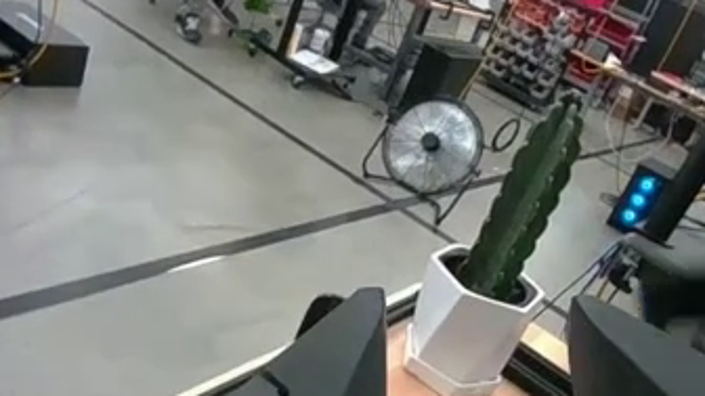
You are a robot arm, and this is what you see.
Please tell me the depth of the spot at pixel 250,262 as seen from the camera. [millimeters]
Roughly 2696 mm
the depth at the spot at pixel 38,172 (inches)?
Roughly 109.7 in
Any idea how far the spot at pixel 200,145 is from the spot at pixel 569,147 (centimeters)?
Roughly 296.5 cm
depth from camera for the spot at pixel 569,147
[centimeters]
Roughly 71.7 cm
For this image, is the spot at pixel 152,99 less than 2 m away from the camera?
No
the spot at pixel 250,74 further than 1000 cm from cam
No
